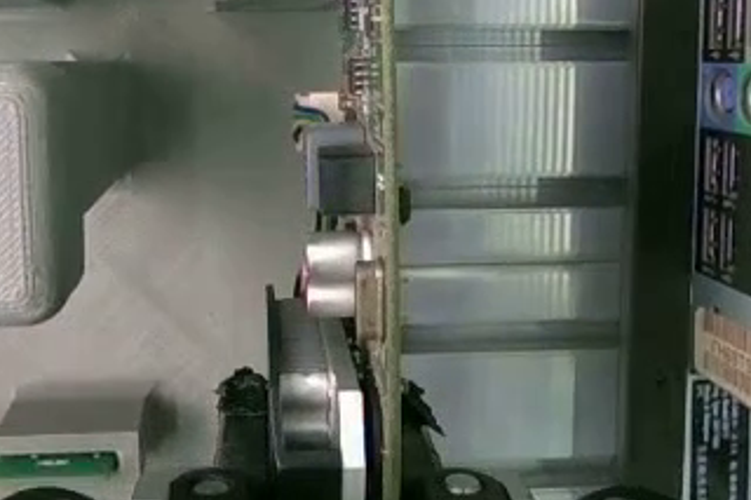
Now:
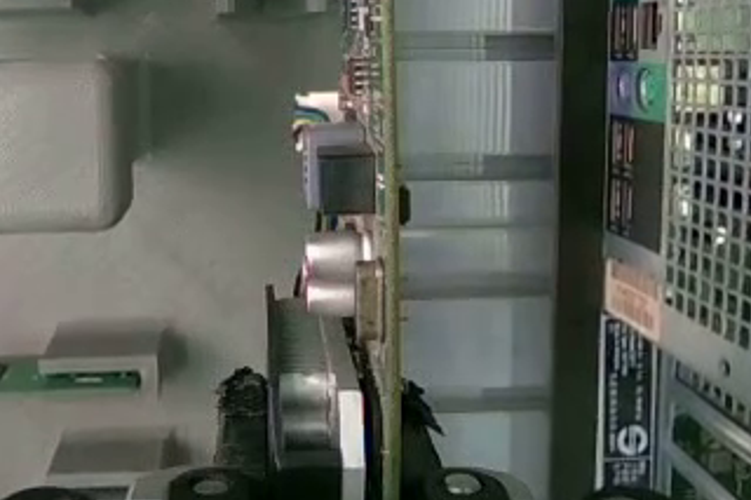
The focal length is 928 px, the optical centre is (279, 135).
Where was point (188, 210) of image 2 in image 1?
[179, 245]
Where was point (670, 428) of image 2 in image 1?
out of view
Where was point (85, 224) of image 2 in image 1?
[5, 317]
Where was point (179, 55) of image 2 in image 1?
[167, 54]
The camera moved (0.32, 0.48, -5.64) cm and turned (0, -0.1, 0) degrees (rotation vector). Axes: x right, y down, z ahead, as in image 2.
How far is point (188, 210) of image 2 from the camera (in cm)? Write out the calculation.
Match in image 1: (179, 245)
Lens distortion: small
With the camera's turn undone = (179, 245) rotated by (0, 0.1, 0) degrees = (181, 245)
Shift in y = 245 - 210 = 35 px
Pixels from centre = 245 - 135 = 110 px
Depth = (focal length * move down - pixels from centre * move ahead) / shift = (928 * 0.48 - 110 * (-5.64)) / 35 = (445.44 - (-620.4)) / 35 = 1065.84 / 35 = 30.5 cm
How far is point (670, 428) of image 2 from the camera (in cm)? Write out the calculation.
Match in image 1: out of view, so can't triangulate
Depth: about 29.2 cm
